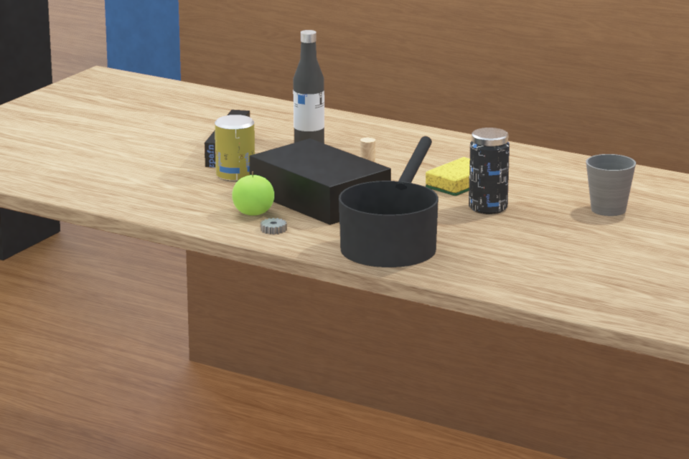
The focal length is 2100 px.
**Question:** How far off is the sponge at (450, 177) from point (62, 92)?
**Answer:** That's roughly 1.00 m.

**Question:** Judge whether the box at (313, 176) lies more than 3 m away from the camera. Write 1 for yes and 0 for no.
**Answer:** 1

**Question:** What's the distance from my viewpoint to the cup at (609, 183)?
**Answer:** 3.73 m, roughly.

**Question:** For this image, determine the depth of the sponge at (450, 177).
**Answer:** Around 3.86 m.

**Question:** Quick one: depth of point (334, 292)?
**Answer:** 4.91 m or so.

